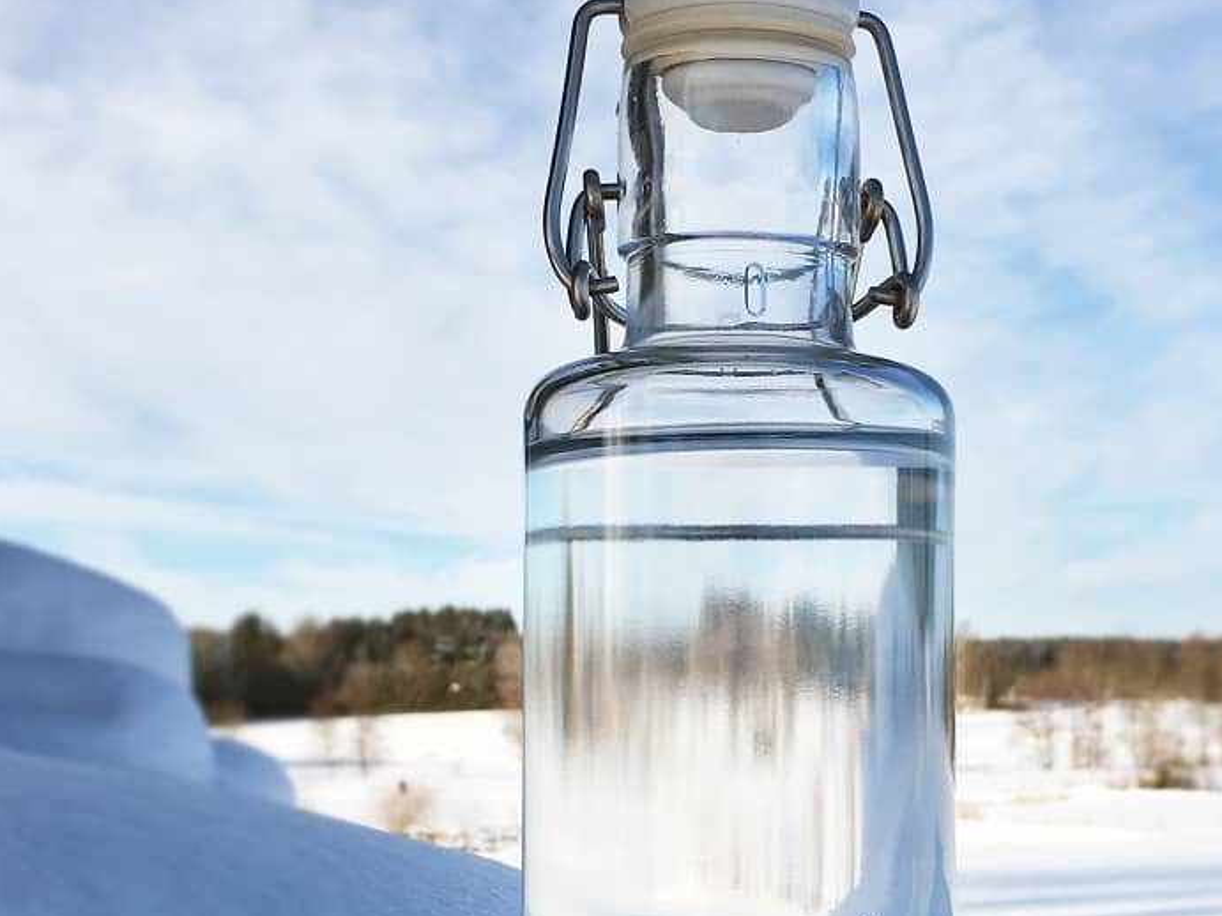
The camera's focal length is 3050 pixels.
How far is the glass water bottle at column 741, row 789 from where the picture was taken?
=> Approx. 0.461 m.
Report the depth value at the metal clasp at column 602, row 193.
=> Approx. 0.503 m.
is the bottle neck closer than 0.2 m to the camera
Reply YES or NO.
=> NO.
